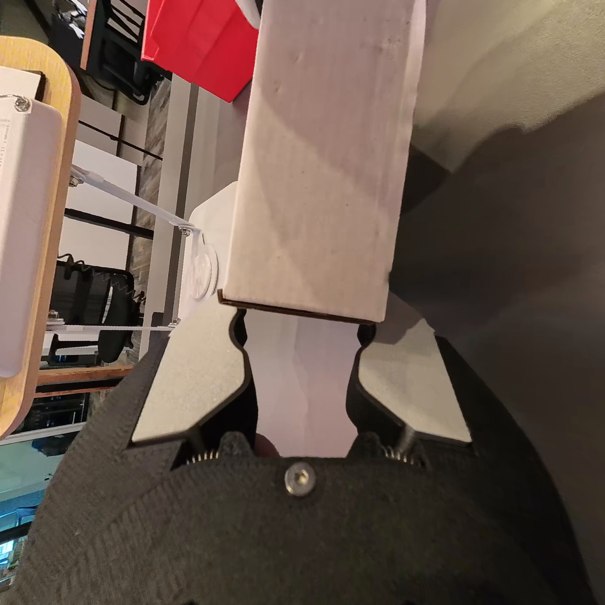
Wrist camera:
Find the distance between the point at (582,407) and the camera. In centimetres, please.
9.6
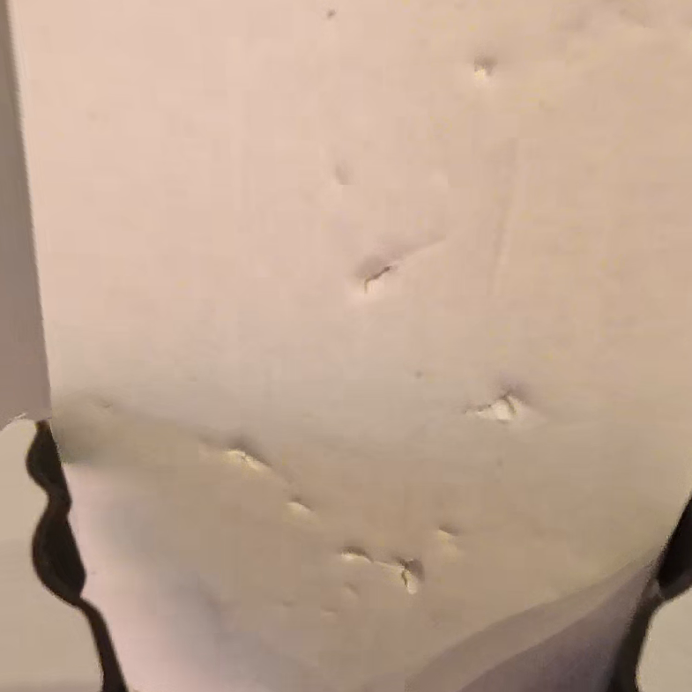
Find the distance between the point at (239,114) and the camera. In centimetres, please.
9.3
